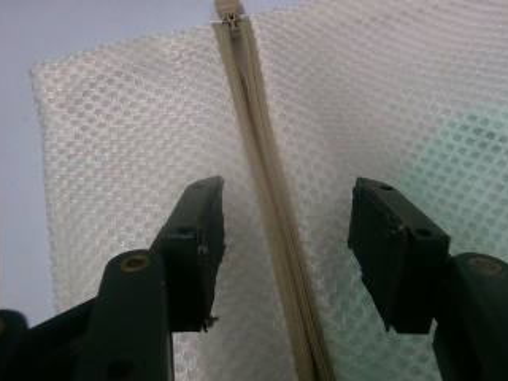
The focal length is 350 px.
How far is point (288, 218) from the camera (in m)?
0.124
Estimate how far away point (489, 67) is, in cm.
13.7
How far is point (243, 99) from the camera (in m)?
0.137
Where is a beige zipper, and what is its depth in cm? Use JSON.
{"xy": [234, 30], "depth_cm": 14.4}
